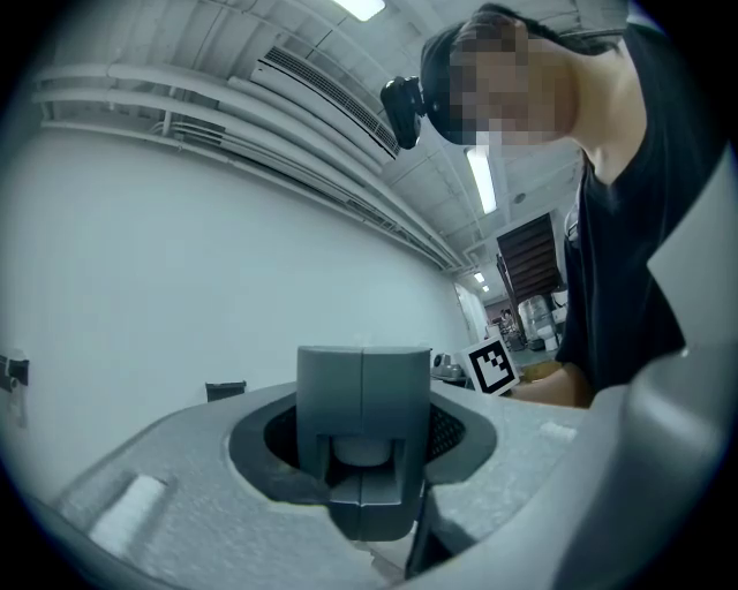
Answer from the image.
Of the pair point (422, 229) and point (247, 153), the one farther out is point (422, 229).
Point (204, 248) appears at a camera distance of 73.2 cm.
Between point (249, 255) and point (245, 335), the nearer to the camera turns out to be point (245, 335).
Point (409, 183) appears at a camera distance of 182.1 cm.
The actual distance between point (204, 248) and point (249, 255) is close to 25.7 cm.
From where the picture was taken, point (286, 311) is about 96.5 cm away.
As the crow flies, point (286, 311) to point (245, 335) is 27.0 cm.
